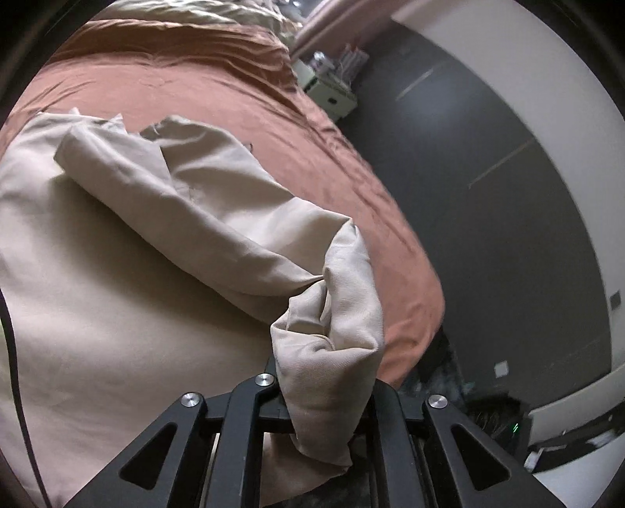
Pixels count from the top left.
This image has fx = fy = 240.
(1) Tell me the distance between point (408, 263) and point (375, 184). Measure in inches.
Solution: 9.0
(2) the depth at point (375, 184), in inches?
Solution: 22.7
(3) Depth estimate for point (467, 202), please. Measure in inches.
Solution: 40.8
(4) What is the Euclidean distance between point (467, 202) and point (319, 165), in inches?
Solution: 39.9
